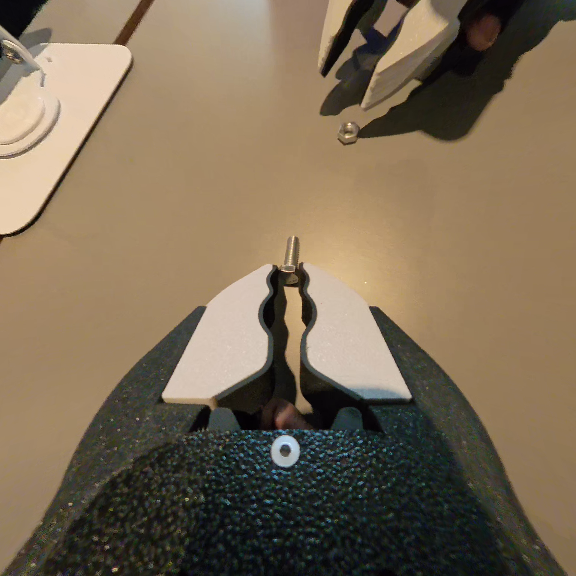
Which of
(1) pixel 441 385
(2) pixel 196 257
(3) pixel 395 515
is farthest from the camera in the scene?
(2) pixel 196 257

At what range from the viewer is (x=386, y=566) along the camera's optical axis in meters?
0.04

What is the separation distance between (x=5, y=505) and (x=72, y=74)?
0.38m

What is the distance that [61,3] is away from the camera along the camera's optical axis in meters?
0.31

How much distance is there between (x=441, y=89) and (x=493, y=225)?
11.2 centimetres

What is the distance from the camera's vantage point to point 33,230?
0.21 m

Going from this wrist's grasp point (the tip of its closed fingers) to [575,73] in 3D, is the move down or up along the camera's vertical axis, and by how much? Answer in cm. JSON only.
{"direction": "up", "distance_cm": 13.2}

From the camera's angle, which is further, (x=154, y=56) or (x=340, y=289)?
(x=154, y=56)

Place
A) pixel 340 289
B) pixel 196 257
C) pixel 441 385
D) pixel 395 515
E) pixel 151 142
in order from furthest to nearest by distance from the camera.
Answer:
pixel 151 142 > pixel 196 257 > pixel 340 289 > pixel 441 385 > pixel 395 515

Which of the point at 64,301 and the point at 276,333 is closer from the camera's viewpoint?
the point at 276,333

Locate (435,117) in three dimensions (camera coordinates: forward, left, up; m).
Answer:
(0.170, -0.104, 0.120)

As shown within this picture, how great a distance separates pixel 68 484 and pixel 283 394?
3.96 inches

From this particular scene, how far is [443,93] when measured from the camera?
174mm

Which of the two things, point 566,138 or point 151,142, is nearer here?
point 566,138

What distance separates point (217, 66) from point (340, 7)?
134mm

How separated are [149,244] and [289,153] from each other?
12.6cm

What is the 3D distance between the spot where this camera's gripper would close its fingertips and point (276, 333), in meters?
0.04

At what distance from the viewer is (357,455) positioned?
0.05m

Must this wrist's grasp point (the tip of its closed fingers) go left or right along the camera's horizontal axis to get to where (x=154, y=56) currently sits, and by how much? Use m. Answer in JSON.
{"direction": "left", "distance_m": 0.136}

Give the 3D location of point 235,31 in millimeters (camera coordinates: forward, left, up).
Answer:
(235, 51, 249)

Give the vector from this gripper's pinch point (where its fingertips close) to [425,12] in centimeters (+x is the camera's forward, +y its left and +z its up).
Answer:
(-1.9, -7.1, 13.2)

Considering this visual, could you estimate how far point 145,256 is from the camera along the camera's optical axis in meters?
0.18

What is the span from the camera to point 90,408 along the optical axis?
154 mm

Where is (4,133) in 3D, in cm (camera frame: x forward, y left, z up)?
(23.4, 27.4, 15.0)

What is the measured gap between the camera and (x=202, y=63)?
9.04 inches

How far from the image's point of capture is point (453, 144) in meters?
0.16

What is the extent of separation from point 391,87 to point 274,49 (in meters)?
0.14
